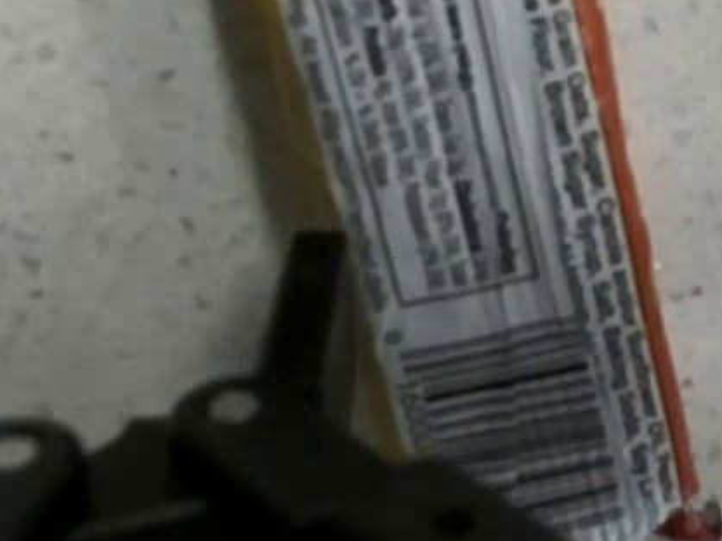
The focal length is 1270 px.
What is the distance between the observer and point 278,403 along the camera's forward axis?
0.117 m

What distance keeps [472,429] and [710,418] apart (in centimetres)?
4.8

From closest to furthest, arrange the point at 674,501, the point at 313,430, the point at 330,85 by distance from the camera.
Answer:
the point at 313,430 → the point at 330,85 → the point at 674,501

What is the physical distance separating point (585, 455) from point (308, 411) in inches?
2.51

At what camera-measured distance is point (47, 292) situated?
18.6 cm

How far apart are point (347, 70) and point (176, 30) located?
33mm

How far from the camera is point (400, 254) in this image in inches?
6.18

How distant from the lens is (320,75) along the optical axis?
0.149m

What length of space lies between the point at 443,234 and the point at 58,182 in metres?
0.058

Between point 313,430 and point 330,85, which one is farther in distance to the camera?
point 330,85

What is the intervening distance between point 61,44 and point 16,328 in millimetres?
43

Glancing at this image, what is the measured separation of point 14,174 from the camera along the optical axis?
0.178 meters

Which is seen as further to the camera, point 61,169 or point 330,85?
point 61,169

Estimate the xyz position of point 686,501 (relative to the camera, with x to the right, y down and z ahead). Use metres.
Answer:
(0.044, 0.031, 0.174)

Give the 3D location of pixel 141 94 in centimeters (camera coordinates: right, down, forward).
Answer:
(-3.0, -2.4, 17.4)

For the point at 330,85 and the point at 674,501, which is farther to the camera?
the point at 674,501

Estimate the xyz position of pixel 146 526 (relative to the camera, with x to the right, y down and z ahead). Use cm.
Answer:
(-1.7, 2.1, 10.9)

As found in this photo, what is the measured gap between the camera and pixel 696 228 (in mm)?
183

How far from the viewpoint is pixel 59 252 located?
18.3 centimetres

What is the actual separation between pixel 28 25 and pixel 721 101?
96 millimetres

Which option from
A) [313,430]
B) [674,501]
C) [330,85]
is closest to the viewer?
[313,430]

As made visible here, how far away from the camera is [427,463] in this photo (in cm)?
10.0

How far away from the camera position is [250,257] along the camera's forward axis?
18.4cm
